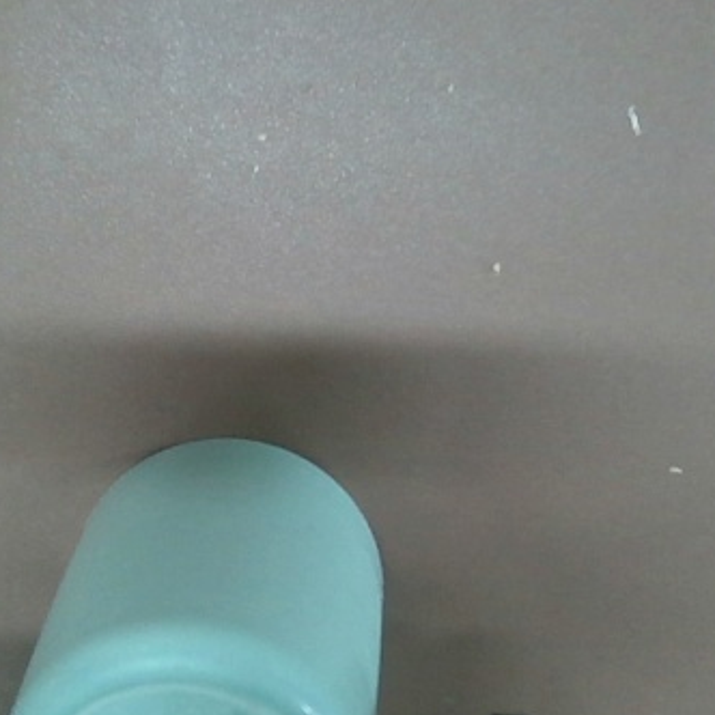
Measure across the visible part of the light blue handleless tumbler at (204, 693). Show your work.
True size ≈ 5.3 cm
Opposite edges: (27, 678), (372, 708)
Apparent size = √((372 - 27)² + (708 - 678)²) = 346 px
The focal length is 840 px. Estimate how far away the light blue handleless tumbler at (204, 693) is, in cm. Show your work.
Distance from the camera = focal length · true size / apparent size = 840 · 5.3 / 346 = 12.9 cm
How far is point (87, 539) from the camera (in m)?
0.173
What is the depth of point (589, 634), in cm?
20.3
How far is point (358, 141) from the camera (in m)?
0.179
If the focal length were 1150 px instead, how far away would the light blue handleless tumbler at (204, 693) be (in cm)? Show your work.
Distance from the camera = focal length · true size / apparent size = 1150 · 5.3 / 346 = 17.6 cm
